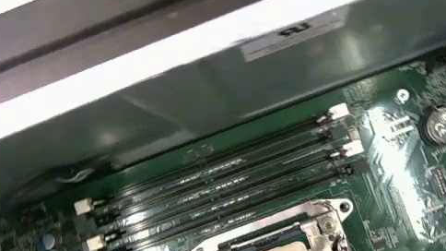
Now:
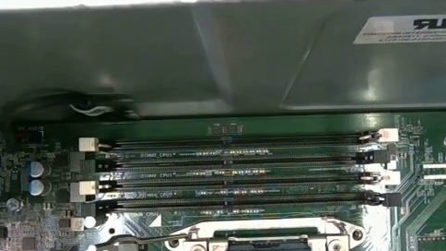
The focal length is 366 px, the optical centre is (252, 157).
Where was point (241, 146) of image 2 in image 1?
[217, 162]
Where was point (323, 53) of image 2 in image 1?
[231, 75]
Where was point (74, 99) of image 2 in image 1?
[58, 172]
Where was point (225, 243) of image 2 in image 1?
out of view
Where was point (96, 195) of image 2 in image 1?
[106, 246]
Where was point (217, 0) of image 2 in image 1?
[81, 103]
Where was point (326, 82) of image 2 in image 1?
[258, 89]
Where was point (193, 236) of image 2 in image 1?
out of view
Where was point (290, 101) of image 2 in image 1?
[242, 111]
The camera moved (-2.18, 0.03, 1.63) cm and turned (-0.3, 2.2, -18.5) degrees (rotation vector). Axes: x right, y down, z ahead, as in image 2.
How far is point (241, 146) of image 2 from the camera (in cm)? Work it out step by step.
In image 1: (217, 162)
Lens distortion: small
Corrected for the turn = (217, 162) rotated by (0.3, -2.2, 18.5) degrees = (204, 146)
Parallax in x = 204 − 241 = -37 px
Pixels from centre = 204 − 252 = -48 px
Depth = (focal length × move right − pixels from centre × move ahead) / parallax = (366 × (-2.18) − (-48) × 1.63) / (-37) = (-797.88 − (-78.24)) / (-37) = -719.64 / (-37) = 19.4 cm
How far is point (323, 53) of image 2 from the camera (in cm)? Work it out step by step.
In image 1: (231, 75)
Lens distortion: small
Corrected for the turn = (231, 75) rotated by (0.3, -2.2, 18.5) degrees = (245, 68)
Parallax in x = 245 − 323 = -78 px
Pixels from centre = 245 − 252 = -7 px
Depth = (focal length × move right − pixels from centre × move ahead) / parallax = (366 × (-2.18) − (-7) × 1.63) / (-78) = (-797.88 − (-11.41)) / (-78) = -786.47 / (-78) = 10.1 cm
